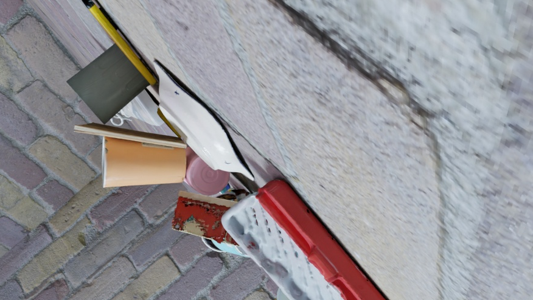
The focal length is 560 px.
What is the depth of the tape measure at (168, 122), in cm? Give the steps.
Endpoints: (157, 109), (182, 139)
Real size ≈ 6.2 cm
Size in pixels = √((182 - 157)² + (139 - 109)²) = 39 px
Depth = focal length × real size / size in pixels = 560 × 6.2 / 39 = 89.0 cm
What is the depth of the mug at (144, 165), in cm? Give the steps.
Endpoints: (103, 162), (186, 162)
Real size ≈ 12.8 cm
Size in pixels = 186 - 103 = 83 px
Depth = focal length × real size / size in pixels = 560 × 12.8 / 83 = 86.4 cm
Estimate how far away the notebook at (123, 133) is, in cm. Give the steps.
Endpoints: (74, 126), (186, 145)
Real size ≈ 17.2 cm
Size in pixels = √((186 - 74)² + (145 - 126)²) = 114 px
Depth = focal length × real size / size in pixels = 560 × 17.2 / 114 = 84.5 cm
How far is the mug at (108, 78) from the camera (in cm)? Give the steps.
Endpoints: (85, 103), (131, 62)
Real size ≈ 9.7 cm
Size in pixels = √((131 - 85)² + (103 - 62)²) = 62 px
Depth = focal length × real size / size in pixels = 560 × 9.7 / 62 = 87.6 cm
